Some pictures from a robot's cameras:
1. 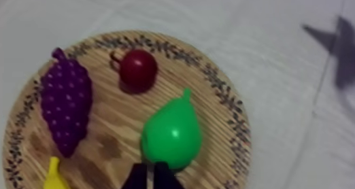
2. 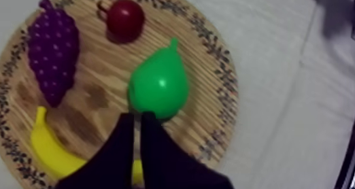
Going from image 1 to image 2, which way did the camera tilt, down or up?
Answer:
down
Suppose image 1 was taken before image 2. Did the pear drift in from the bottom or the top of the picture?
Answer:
the bottom
